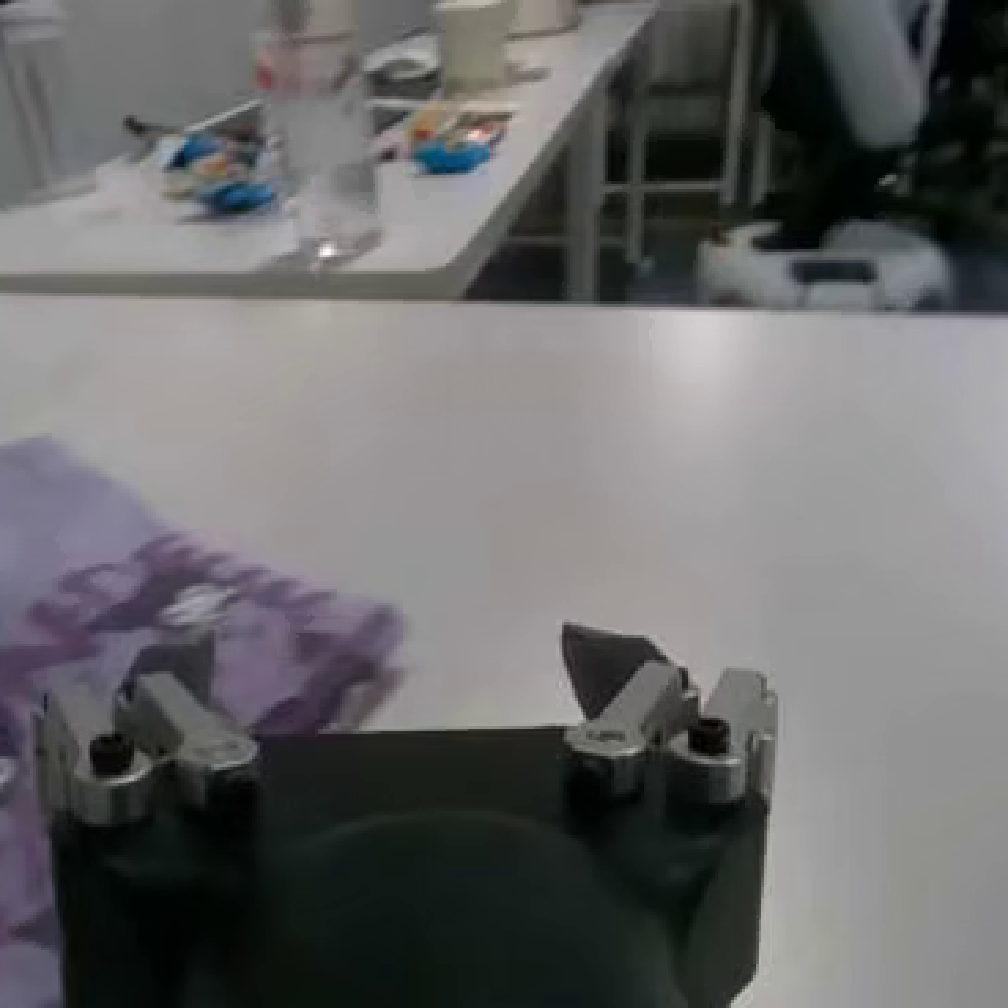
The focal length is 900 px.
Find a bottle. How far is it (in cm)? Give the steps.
Location: (308, 53)
Opposite edges: (270, 136), (367, 119)
Apparent size = sqrt((367 - 270)^2 + (136 - 119)^2) = 98 px
Physical size ≈ 7.2 cm
Depth = focal length * physical size / apparent size = 900 * 7.2 / 98 = 66.1 cm
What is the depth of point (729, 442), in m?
0.397
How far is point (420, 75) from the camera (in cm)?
146.8
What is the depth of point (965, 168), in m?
3.590
